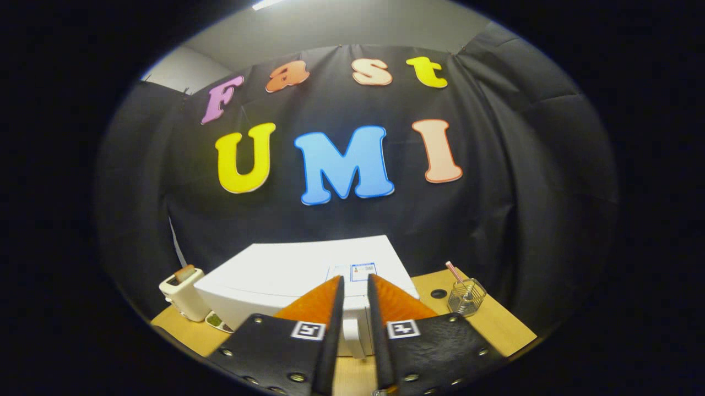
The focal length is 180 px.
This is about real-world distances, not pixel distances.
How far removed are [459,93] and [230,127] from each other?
1111 mm

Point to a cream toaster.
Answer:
(182,293)

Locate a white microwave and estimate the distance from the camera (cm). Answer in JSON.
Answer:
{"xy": [286, 275], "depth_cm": 28.4}

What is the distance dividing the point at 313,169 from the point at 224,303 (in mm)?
569

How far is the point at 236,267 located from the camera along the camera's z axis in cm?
30.9

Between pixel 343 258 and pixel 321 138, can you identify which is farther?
pixel 321 138

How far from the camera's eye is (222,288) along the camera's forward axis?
212 mm

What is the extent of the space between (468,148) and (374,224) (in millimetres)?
543

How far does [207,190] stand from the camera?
62.5 cm

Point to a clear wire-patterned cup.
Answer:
[465, 297]

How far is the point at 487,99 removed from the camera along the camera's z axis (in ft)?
1.722

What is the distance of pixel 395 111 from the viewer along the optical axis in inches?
24.70

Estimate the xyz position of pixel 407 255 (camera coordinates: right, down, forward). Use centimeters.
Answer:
(19.6, 22.7, 66.7)

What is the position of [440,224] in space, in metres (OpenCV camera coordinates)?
(0.324, 0.085, 0.655)

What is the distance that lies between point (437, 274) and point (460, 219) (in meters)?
0.272

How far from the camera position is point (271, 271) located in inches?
11.76

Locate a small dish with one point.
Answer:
(218, 321)

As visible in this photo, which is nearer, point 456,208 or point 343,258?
point 343,258

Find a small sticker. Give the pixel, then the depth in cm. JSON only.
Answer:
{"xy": [364, 270], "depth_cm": 29.0}

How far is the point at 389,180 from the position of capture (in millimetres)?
647

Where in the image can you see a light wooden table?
(496, 324)

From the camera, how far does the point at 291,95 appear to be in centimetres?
61.4
